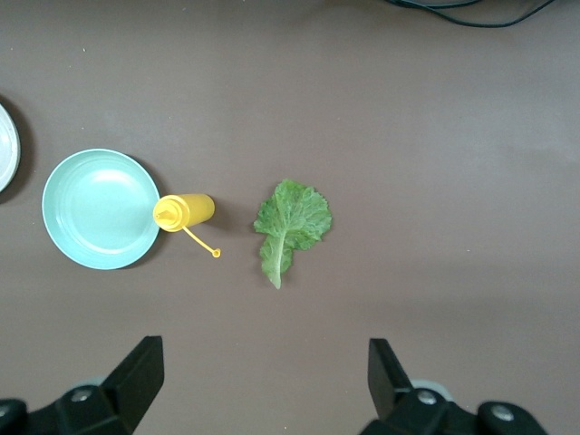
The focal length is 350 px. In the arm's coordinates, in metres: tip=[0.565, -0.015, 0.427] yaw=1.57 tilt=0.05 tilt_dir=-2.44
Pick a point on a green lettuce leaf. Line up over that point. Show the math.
Green lettuce leaf: at (294, 217)
Spot straight below the gripper: (292, 236)
Error right in the image ≈ 0.006 m
Error up in the image ≈ 0.031 m
Image right, in the arm's axes = (cos(yaw), sin(yaw)) = (cos(1.57), sin(1.57)) = (0.001, 1.000)
Image up, in the arm's axes = (-sin(yaw), cos(yaw)) = (-1.000, 0.001)
Move = error right × image right + error up × image up = 0.006 × (0.001, 1.000) + 0.031 × (-1.000, 0.001) = (-0.031, 0.006) m
Target = tip + move = (0.565, -0.015) + (-0.031, 0.006) = (0.534, -0.009) m
Distance to move = √((-0.031)² + 0.006²) = 0.032 m
Already lined up (within 0.02 m)? 0.032 ≥ 0.02, so no
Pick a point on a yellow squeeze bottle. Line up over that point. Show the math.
Yellow squeeze bottle: at (176, 212)
Spot straight below the gripper: (292, 236)
Error right in the image ≈ -0.140 m
Error up in the image ≈ 0.049 m
Image right, in the arm's axes = (cos(yaw), sin(yaw)) = (cos(1.57), sin(1.57)) = (0.001, 1.000)
Image up, in the arm's axes = (-sin(yaw), cos(yaw)) = (-1.000, 0.001)
Move = error right × image right + error up × image up = -0.140 × (0.001, 1.000) + 0.049 × (-1.000, 0.001) = (-0.049, -0.140) m
Target = tip + move = (0.565, -0.015) + (-0.049, -0.140) = (0.516, -0.155) m
Distance to move = √((-0.049)² + (-0.140)²) = 0.148 m
Already lined up (within 0.02 m)? 0.148 ≥ 0.02, so no
